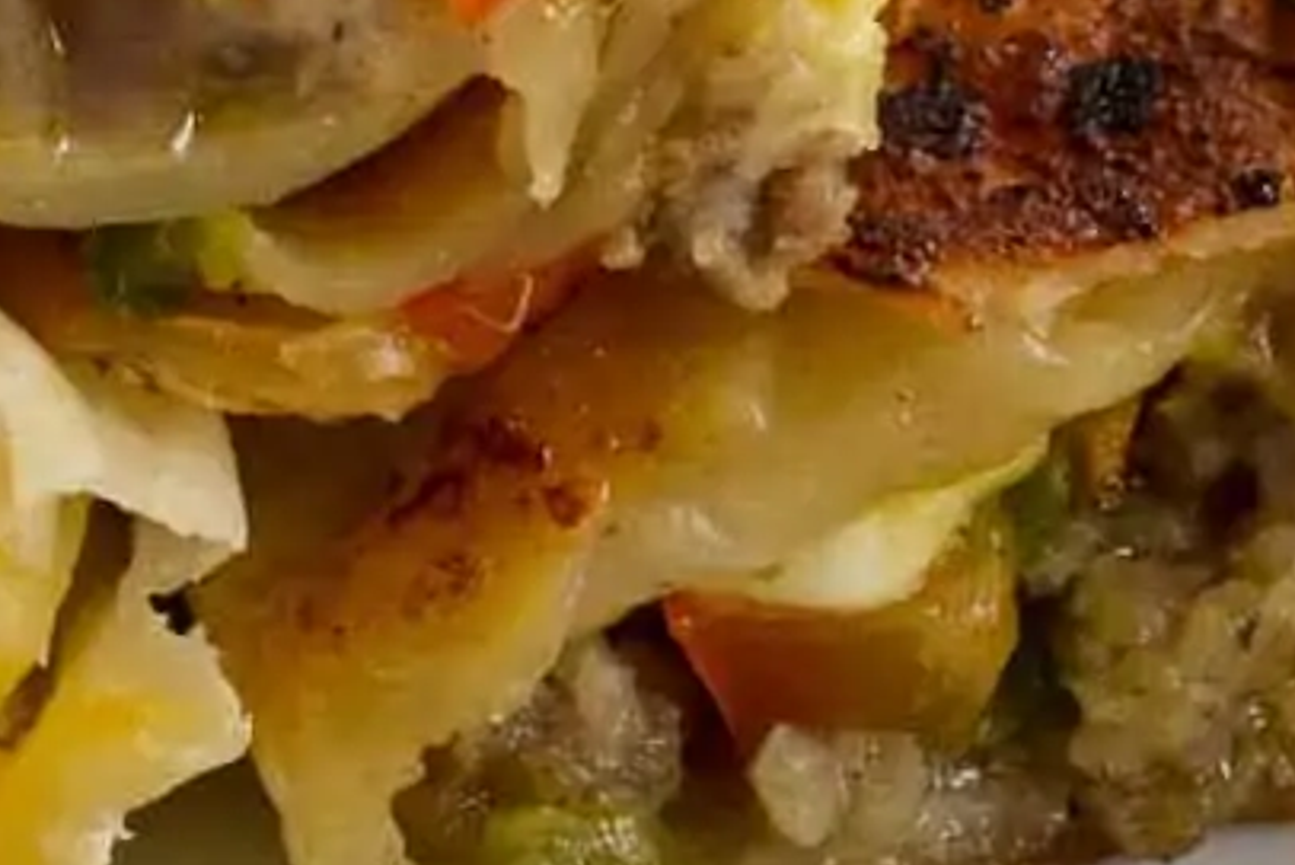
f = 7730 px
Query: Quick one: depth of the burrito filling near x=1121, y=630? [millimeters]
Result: It's roughly 351 millimeters from the lens.
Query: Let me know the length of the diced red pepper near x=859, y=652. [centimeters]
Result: I'd put the diced red pepper near x=859, y=652 at 1.5 centimeters.
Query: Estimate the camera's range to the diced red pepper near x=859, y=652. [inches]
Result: The camera is 13.8 inches from the diced red pepper near x=859, y=652.
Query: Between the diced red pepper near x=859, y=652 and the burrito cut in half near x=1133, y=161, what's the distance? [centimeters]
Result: Straight line: 2.8 centimeters.
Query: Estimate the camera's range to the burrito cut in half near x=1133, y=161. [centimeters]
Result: It's roughly 34.0 centimeters from the lens.
